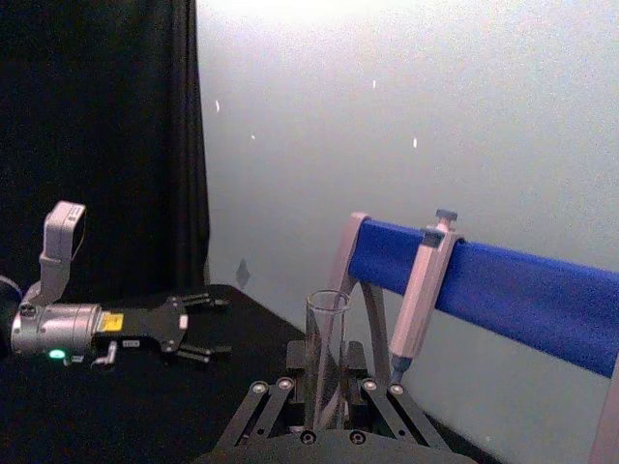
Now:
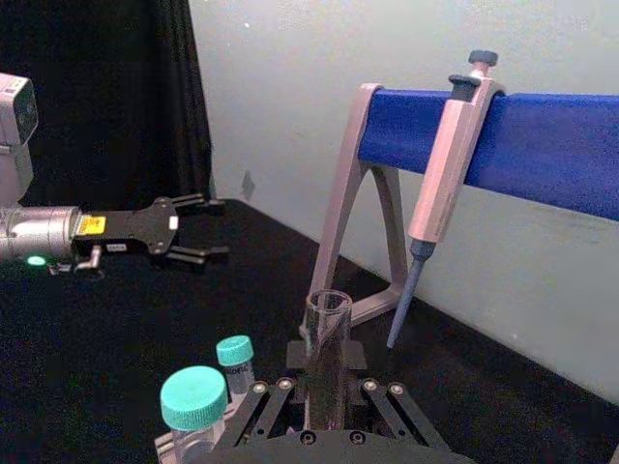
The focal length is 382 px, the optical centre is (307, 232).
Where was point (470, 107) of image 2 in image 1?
[437, 252]
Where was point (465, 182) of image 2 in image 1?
[436, 307]
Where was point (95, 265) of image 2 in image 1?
[111, 360]
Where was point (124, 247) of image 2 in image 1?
[137, 344]
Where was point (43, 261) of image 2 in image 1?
[62, 354]
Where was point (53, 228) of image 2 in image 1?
[78, 325]
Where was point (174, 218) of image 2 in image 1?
[184, 317]
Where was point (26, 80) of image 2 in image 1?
[83, 208]
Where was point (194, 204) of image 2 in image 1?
[202, 303]
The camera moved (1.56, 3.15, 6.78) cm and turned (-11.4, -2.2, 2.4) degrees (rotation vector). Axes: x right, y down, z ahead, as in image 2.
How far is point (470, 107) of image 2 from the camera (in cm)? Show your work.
In image 1: (437, 252)
Lens distortion: small
Corrected for the turn = (437, 252) rotated by (11.4, 2.2, -2.4) degrees = (454, 169)
Disparity in y = 169 - 107 = 62 px
Pixels from centre = 169 - 232 = -63 px
Depth = (focal length * move down - pixels from centre * move ahead) / disparity = (382 * 3.15 - (-63) * 6.78) / 62 = (1203.3 - (-427.14)) / 62 = 1630.44 / 62 = 26.3 cm
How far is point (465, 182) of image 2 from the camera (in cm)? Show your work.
In image 1: (436, 307)
Lens distortion: small
Corrected for the turn = (436, 307) rotated by (11.4, 2.2, -2.4) degrees = (452, 225)
Disparity in y = 225 - 182 = 43 px
Pixels from centre = 225 - 232 = -7 px
Depth = (focal length * move down - pixels from centre * move ahead) / disparity = (382 * 3.15 - (-7) * 6.78) / 43 = (1203.3 - (-47.46)) / 43 = 1250.76 / 43 = 29.1 cm
